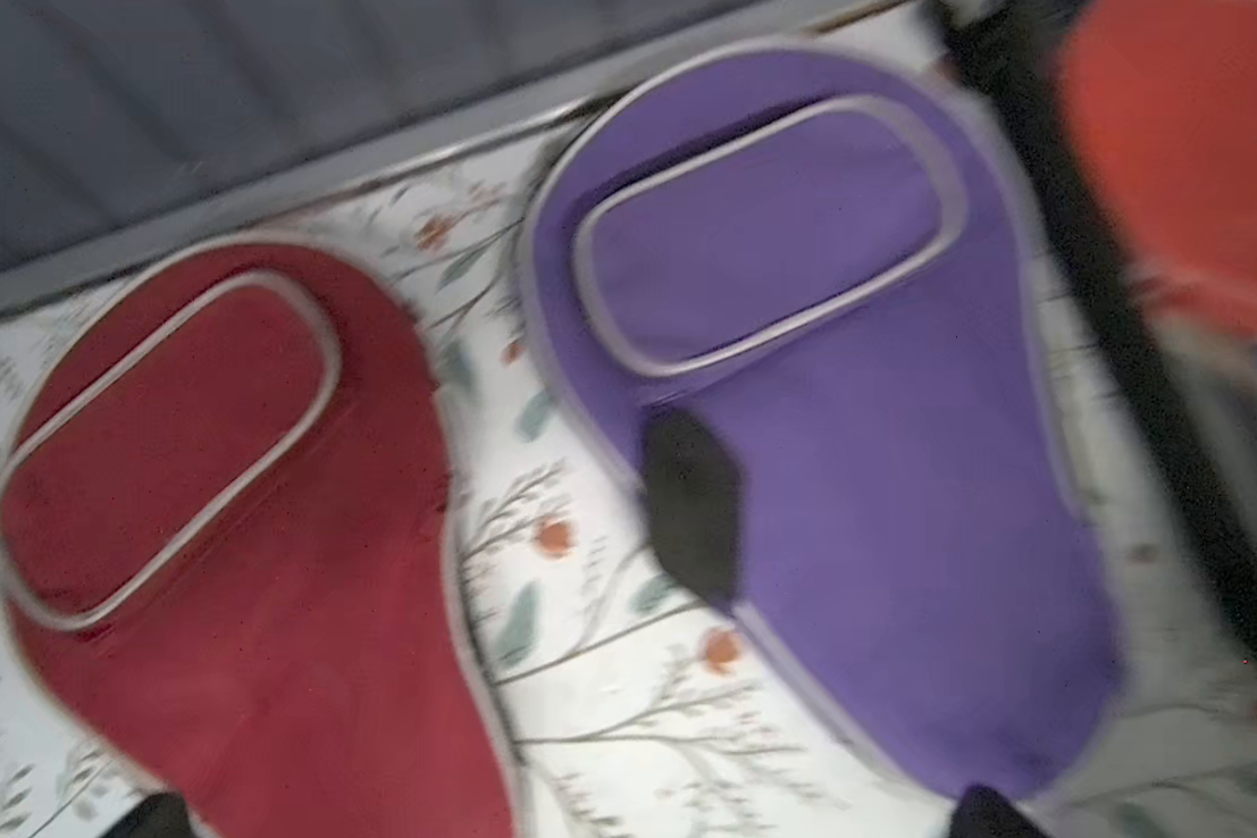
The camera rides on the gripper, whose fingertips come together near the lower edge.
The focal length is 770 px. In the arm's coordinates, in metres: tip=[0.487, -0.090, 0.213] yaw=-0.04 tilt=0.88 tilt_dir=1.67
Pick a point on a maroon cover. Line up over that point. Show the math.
Maroon cover: pixel (262, 591)
Spot straight below the gripper: (654, 768)
Gap right in the image ≈ -0.136 m
Gap up in the image ≈ 0.057 m
Image right, in the arm's axes = (cos(yaw), sin(yaw)) = (cos(-0.04), sin(-0.04)) = (0.999, -0.040)
Image up, in the arm's axes = (-sin(yaw), cos(yaw)) = (0.040, 0.999)
Move = gap right · image right + gap up · image up = -0.136 · (0.999, -0.040) + 0.057 · (0.040, 0.999) = (-0.134, 0.062) m
Target = tip + move = (0.487, -0.090) + (-0.134, 0.062) = (0.353, -0.028) m
Length of the move = √((-0.134)² + 0.062²) = 0.148 m
Lined up before moving (within 0.02 m)? 0.148 ≥ 0.02, so no
